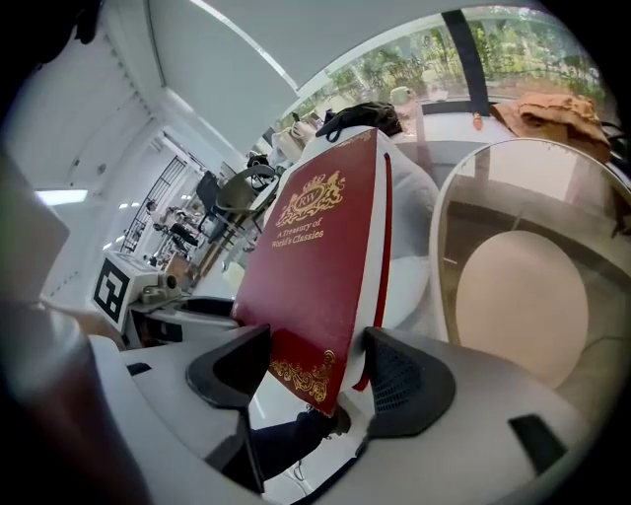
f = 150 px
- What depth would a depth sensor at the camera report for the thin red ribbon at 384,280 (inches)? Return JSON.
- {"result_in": 3.7}
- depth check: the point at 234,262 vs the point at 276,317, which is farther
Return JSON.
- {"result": "point at 234,262"}
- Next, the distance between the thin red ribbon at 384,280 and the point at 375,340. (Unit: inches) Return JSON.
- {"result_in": 1.6}
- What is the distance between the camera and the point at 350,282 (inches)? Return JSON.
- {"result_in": 3.3}
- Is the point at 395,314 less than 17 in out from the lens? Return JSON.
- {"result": true}
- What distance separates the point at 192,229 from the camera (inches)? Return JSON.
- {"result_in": 128.3}
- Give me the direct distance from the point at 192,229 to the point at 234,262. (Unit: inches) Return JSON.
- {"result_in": 140.7}
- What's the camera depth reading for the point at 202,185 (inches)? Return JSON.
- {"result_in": 62.0}
